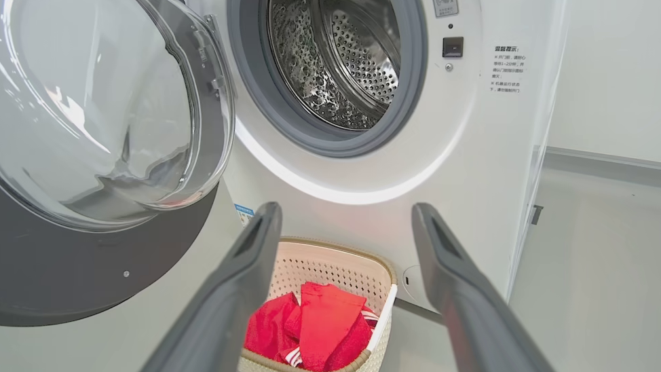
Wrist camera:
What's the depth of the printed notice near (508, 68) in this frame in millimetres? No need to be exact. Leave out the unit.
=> 322
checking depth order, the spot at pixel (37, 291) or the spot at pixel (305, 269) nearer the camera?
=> spot at pixel (37, 291)
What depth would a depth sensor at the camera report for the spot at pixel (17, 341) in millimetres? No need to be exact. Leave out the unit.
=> 661
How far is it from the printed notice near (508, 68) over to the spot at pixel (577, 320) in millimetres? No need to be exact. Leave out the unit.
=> 459
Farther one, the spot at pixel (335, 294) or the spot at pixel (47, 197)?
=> spot at pixel (335, 294)
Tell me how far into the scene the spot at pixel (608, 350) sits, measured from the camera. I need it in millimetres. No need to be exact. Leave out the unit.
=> 469
